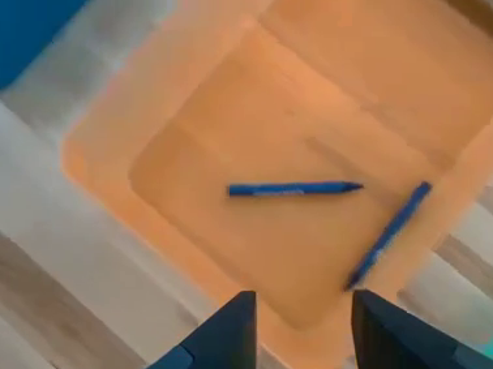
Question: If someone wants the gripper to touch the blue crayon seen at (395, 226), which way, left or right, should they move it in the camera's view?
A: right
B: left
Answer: A

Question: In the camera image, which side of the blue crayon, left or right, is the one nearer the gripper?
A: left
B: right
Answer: A

